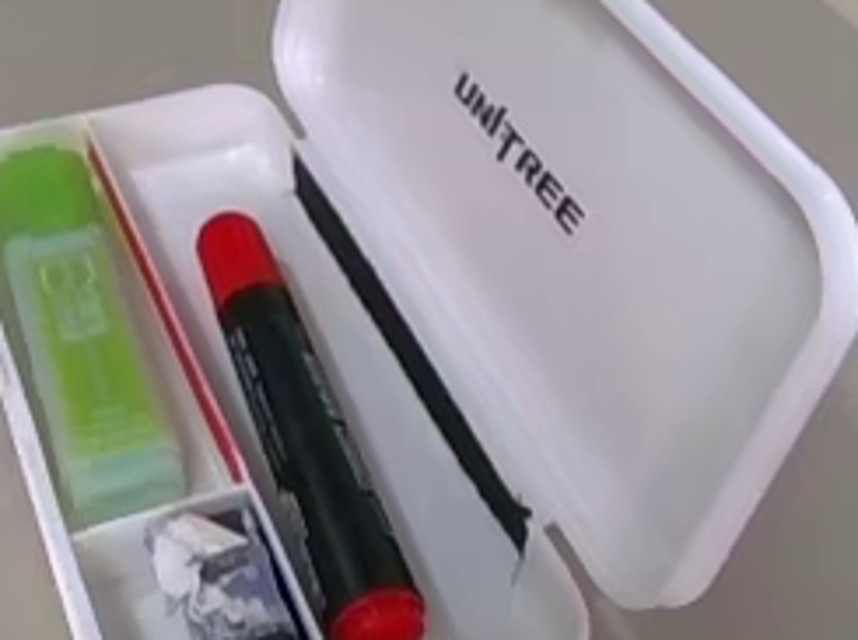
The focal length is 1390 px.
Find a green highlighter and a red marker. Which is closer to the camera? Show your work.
Green highlighter: at (113, 449), depth ≈ 27.2 cm
Red marker: at (362, 596), depth ≈ 24.4 cm
Compare the depths: 24.4 < 27.2
Closer: red marker
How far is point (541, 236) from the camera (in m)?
0.265
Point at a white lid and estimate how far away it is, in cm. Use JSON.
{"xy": [614, 253], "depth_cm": 24.5}
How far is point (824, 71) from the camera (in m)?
0.400
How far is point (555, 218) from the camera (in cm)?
26.1
